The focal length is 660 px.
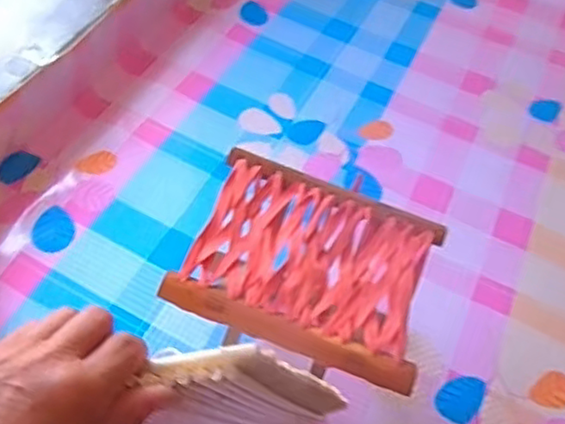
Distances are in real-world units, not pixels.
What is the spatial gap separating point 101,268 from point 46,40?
40.5 cm

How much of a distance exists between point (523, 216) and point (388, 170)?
9.37 inches

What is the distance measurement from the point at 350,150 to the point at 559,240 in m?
0.377

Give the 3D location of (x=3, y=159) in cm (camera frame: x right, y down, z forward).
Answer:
(-45.5, -8.6, 102.6)

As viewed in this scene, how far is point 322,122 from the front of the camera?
1.253m

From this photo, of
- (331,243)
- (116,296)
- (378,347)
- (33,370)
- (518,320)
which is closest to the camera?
(33,370)

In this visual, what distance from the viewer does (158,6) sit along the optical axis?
1287 mm

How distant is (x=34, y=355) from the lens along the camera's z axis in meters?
0.316

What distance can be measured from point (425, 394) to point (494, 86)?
0.695 m

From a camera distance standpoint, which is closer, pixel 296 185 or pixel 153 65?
pixel 296 185

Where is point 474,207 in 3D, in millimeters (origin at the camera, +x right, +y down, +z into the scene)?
(329, -10, 1186)

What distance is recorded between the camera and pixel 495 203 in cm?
119.8

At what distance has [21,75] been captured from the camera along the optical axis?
100.1cm

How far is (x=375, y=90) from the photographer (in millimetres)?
1324

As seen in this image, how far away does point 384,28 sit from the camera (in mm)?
1426

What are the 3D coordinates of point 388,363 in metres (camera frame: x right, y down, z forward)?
(0.106, 0.153, 0.699)

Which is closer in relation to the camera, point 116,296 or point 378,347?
point 378,347

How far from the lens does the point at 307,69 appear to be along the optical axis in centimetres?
132.5

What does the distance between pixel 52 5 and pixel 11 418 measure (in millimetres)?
976

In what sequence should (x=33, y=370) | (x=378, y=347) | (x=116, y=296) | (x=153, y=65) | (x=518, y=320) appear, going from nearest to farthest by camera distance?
(x=33, y=370)
(x=378, y=347)
(x=116, y=296)
(x=518, y=320)
(x=153, y=65)

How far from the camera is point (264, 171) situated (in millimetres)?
829

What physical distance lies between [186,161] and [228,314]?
489 millimetres

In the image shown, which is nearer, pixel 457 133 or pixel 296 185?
pixel 296 185
